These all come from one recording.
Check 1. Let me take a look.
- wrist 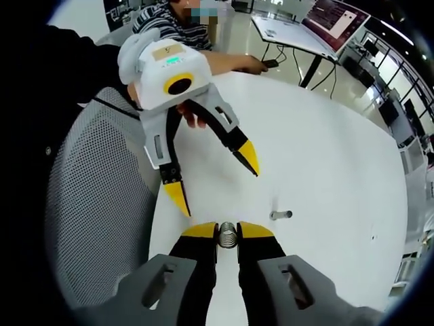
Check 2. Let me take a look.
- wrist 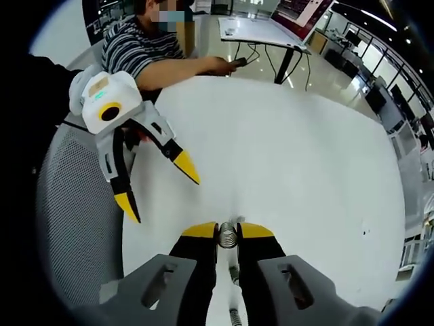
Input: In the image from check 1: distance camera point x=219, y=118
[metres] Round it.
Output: 0.16 metres
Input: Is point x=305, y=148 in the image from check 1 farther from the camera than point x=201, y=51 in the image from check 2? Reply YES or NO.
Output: NO
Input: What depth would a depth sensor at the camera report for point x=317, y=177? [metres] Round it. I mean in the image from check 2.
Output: 0.27 metres
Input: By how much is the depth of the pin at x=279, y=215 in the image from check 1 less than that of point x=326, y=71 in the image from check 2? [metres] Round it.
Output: 2.02 metres
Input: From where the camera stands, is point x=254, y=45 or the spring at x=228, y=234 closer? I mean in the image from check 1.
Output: the spring at x=228, y=234
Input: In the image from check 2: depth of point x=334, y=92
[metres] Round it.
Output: 1.83 metres
